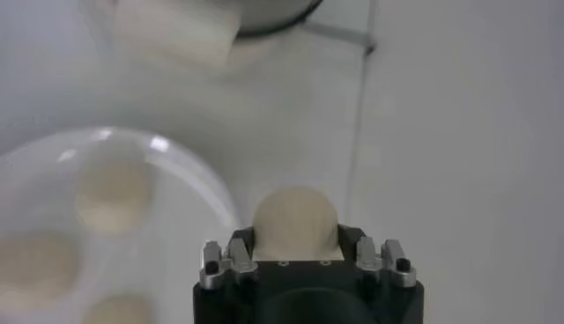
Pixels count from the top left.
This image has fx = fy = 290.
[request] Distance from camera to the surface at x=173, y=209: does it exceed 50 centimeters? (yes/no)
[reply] No
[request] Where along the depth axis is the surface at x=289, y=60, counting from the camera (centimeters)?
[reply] Approx. 44.4 centimeters
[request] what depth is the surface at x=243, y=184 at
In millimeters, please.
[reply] Approx. 409 millimeters
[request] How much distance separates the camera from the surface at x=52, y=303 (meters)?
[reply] Approx. 0.316 meters
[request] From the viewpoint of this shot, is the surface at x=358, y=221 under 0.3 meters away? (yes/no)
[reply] No
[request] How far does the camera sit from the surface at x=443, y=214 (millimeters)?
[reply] Approx. 560 millimeters
